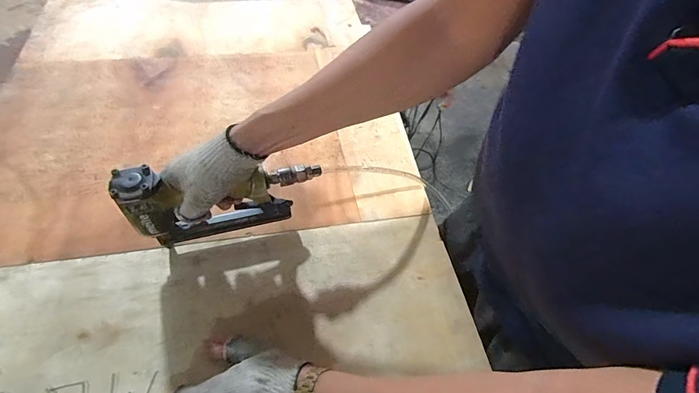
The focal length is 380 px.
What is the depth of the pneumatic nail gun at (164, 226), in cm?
48.0
